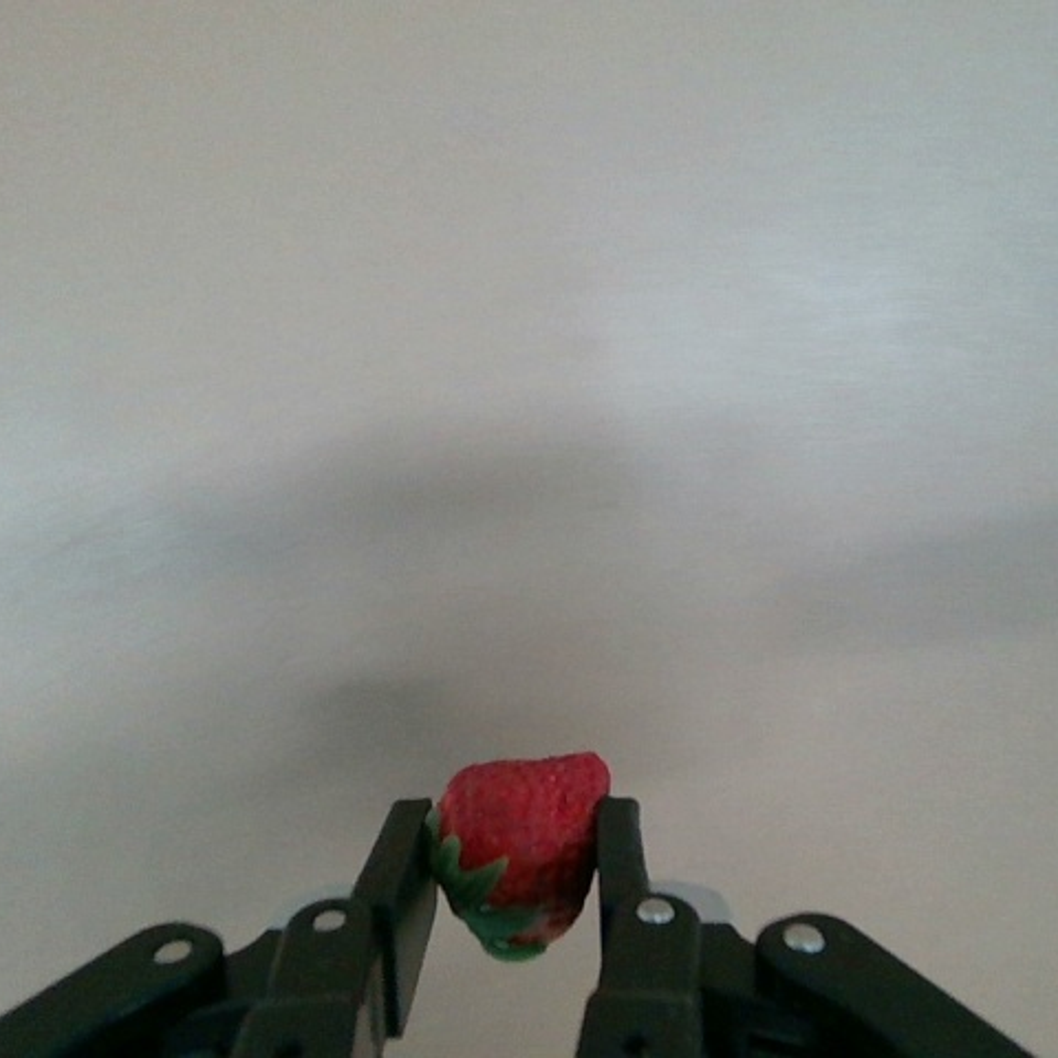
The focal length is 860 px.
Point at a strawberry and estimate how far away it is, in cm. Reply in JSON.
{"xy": [512, 821], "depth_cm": 14.0}
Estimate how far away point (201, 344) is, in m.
0.27
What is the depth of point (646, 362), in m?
0.26
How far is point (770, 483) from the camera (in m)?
0.27
